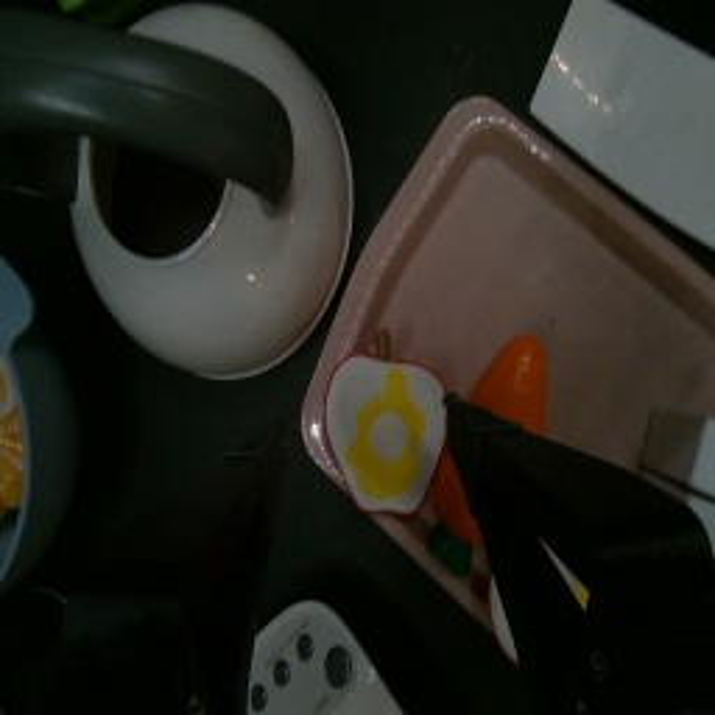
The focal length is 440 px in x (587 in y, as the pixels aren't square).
The range from the camera to the spot at (93, 638) is 6.8 cm.
The range from the camera to the spot at (638, 548) is 7.2 cm.
The range from the camera to the spot at (632, 543) is 7.2 cm.
